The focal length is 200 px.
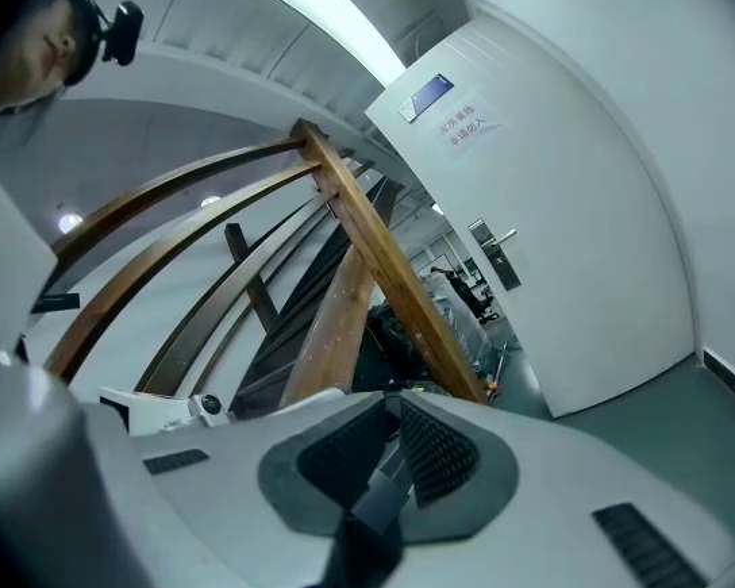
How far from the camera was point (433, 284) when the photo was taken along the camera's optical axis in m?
1.542

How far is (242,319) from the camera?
1.748 meters

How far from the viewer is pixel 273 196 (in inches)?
101.49

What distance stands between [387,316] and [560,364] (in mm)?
1180

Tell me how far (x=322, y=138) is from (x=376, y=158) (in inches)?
35.86

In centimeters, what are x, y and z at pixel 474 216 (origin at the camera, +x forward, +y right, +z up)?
(77.5, 45.7, 33.6)

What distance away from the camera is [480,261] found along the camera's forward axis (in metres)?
0.811

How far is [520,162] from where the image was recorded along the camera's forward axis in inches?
23.69

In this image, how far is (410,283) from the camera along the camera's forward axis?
0.961 metres

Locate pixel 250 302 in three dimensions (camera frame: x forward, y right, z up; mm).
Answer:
(1871, -1136, -77)

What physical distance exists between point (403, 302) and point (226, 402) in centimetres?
156.4

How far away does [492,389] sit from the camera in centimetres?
128.7

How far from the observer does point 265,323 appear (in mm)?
1856

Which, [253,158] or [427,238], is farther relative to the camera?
[427,238]

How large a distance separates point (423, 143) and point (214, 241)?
7.014 feet

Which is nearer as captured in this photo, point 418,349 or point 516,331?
point 516,331

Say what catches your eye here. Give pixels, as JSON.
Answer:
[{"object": "flat key", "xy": [384, 490]}]

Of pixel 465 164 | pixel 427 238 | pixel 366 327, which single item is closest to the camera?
pixel 465 164
